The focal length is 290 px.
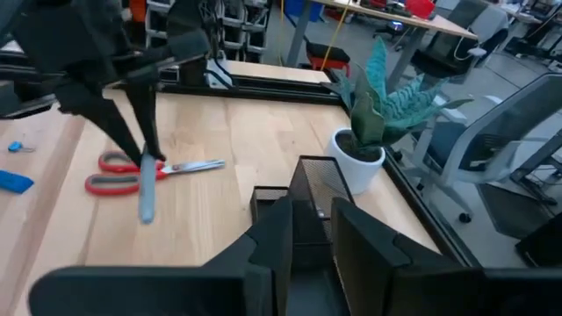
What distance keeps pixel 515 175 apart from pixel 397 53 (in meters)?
2.14

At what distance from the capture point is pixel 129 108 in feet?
1.68

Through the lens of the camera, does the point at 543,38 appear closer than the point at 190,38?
No

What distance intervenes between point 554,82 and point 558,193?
1820 millimetres

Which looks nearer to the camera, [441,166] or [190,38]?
[190,38]

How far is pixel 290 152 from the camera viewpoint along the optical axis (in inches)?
20.99

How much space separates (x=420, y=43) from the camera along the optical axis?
2739 mm

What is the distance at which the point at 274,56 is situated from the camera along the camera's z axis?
274.9cm

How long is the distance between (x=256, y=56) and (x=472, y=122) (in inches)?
61.25

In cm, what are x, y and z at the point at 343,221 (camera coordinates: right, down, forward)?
(1.9, 1.9, 8.6)

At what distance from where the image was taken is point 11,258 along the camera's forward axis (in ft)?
0.96

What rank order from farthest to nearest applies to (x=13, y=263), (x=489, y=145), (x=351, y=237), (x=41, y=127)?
(x=489, y=145), (x=41, y=127), (x=13, y=263), (x=351, y=237)

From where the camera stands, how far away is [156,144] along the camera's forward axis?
0.26m

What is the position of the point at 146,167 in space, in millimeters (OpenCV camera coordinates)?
(-124, 7, 257)

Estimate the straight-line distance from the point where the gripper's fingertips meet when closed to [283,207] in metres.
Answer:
0.02

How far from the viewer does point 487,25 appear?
258.3 cm

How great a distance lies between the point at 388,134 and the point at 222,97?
1.199 feet

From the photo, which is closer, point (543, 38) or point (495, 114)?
point (495, 114)

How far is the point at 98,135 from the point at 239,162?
0.742 ft

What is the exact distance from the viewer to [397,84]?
117.19 inches

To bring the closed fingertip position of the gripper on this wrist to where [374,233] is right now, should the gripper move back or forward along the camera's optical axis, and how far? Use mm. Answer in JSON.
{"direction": "back", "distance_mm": 37}

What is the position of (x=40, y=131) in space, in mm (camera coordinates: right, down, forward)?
(-367, -43, 425)

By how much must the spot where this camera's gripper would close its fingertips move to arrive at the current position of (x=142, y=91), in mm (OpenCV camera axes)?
(-131, -77, 134)

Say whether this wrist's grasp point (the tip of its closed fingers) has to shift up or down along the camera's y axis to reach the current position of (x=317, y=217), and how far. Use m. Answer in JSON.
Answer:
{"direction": "down", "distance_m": 0.047}

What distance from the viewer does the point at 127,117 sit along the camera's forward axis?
496 millimetres

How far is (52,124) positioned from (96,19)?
13.78 inches

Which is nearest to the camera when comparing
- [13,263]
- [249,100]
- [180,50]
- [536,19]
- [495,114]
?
[180,50]
